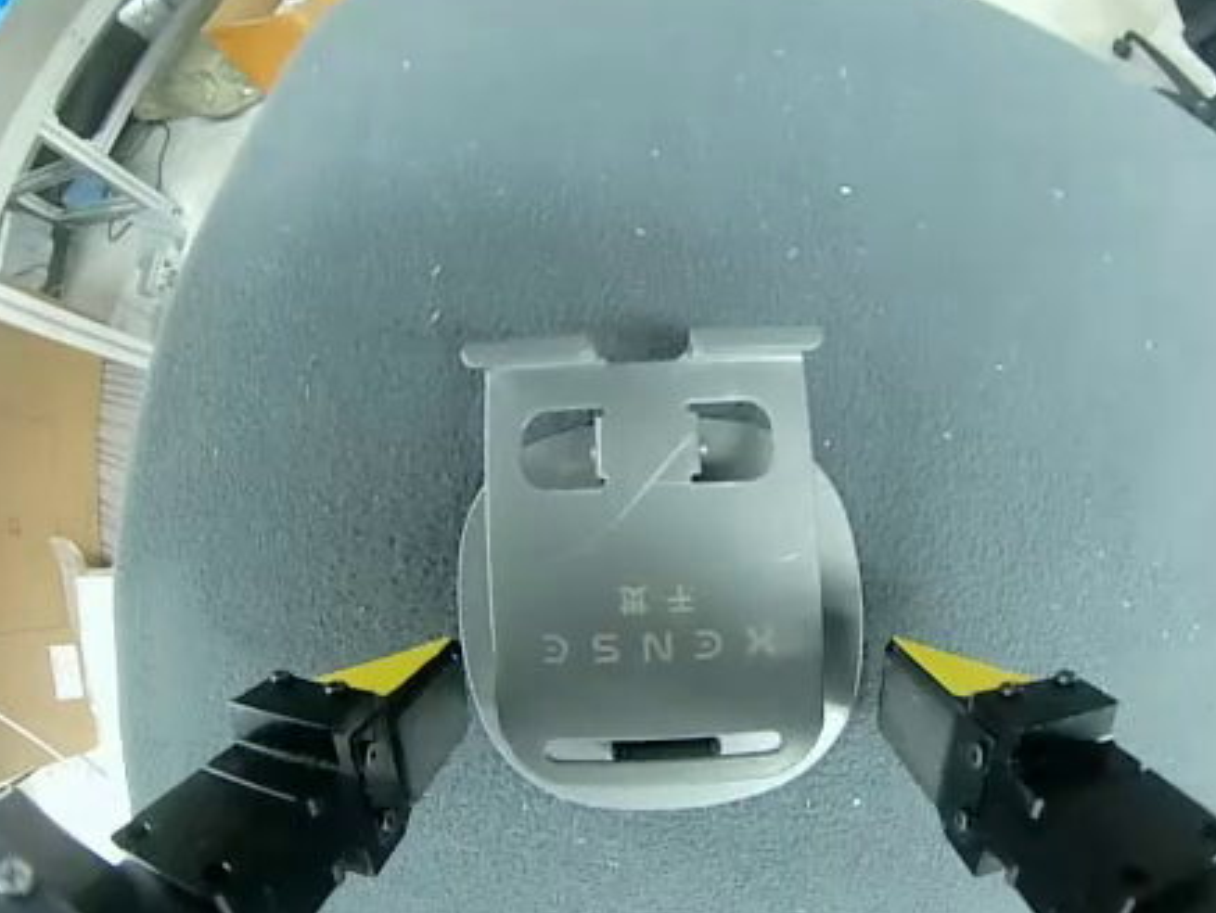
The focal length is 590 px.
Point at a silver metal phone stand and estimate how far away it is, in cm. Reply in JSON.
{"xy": [652, 599], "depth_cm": 10.0}
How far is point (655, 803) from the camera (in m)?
0.110
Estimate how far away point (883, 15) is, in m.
0.140
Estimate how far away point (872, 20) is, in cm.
14.0
